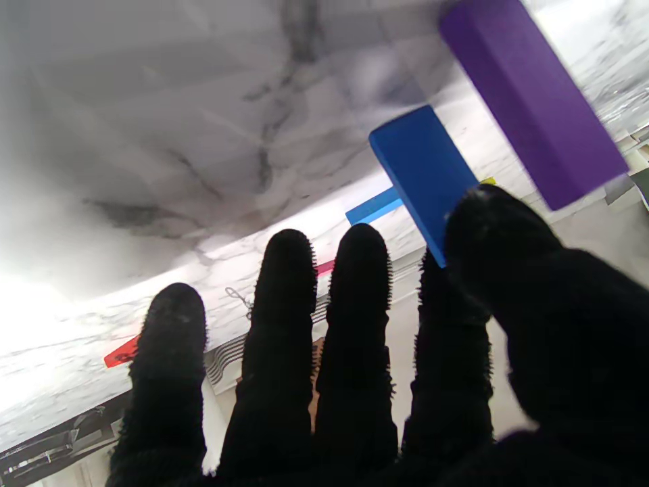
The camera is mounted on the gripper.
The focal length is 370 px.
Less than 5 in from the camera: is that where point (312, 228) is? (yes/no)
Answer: no
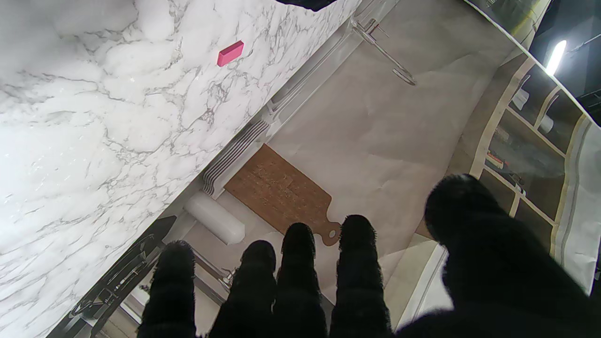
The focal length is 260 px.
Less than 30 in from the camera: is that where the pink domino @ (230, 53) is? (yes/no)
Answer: yes
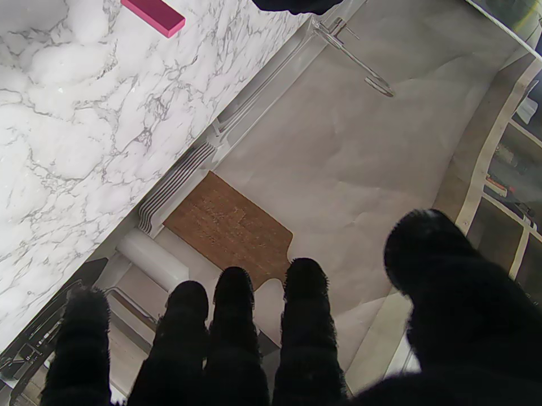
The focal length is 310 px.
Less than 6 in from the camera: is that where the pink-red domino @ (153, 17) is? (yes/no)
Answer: no
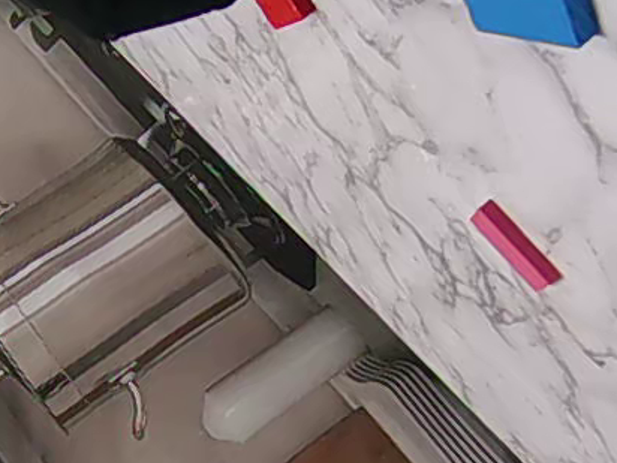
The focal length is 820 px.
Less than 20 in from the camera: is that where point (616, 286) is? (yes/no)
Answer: yes
